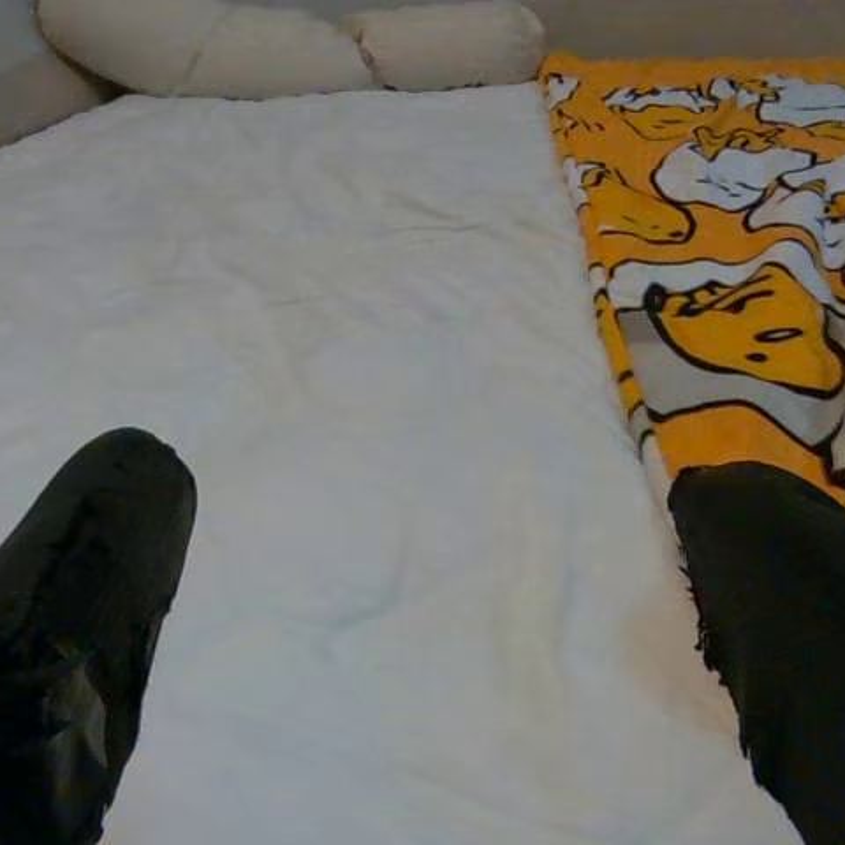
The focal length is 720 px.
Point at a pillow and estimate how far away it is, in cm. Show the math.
Pixel: (495, 39)
Edge pixels: (363, 52), (542, 40)
Apparent size = √((542 − 363)² + (52 − 40)²) = 179 px
True size ≈ 25.6 cm
Depth = focal length × true size / apparent size = 720 × 25.6 / 179 = 103.0 cm
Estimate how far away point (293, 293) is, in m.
0.53
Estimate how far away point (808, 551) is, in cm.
7.5
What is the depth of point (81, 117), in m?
1.01
